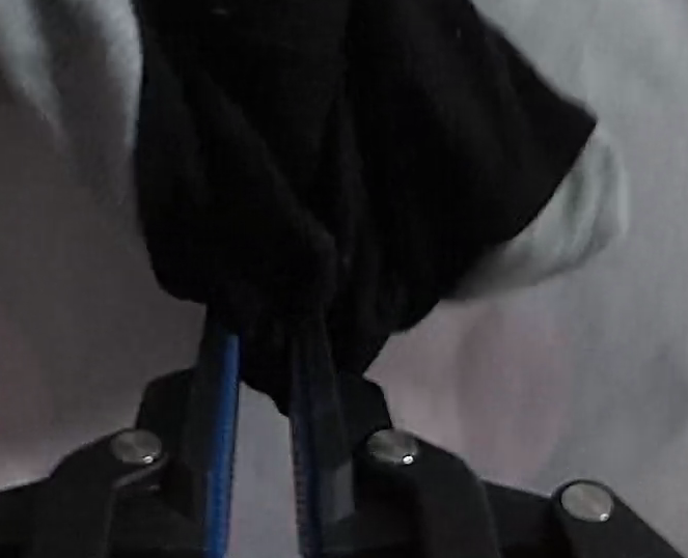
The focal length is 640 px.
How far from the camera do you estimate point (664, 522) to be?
0.472 feet

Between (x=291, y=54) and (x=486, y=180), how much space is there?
0.04 meters

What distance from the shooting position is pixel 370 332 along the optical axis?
0.403 feet

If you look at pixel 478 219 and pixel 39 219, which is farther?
pixel 39 219

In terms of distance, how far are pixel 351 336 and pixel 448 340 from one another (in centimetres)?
4.3

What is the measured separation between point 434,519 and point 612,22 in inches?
5.24

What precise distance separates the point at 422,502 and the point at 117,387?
0.13m

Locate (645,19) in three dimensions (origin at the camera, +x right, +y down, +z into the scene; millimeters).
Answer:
(81, -63, 143)

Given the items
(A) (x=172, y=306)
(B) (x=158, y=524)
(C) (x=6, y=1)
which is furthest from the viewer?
(A) (x=172, y=306)

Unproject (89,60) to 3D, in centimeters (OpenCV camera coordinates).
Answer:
(-4.7, -3.9, 10.6)

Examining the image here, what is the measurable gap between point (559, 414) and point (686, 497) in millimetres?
44

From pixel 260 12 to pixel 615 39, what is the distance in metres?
0.10

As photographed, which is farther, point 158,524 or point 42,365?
point 42,365

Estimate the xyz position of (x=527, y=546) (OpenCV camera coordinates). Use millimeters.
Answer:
(22, 33, 70)

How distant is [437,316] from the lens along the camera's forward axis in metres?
0.16

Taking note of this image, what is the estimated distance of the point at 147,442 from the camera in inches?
3.08

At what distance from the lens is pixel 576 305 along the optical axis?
0.489ft

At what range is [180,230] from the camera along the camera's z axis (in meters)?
0.11

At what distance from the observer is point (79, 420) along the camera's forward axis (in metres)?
0.18

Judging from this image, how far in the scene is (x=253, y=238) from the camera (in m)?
0.11

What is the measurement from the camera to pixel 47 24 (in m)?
0.11

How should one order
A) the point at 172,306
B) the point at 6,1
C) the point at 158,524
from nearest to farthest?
the point at 158,524
the point at 6,1
the point at 172,306

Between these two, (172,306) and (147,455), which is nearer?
(147,455)
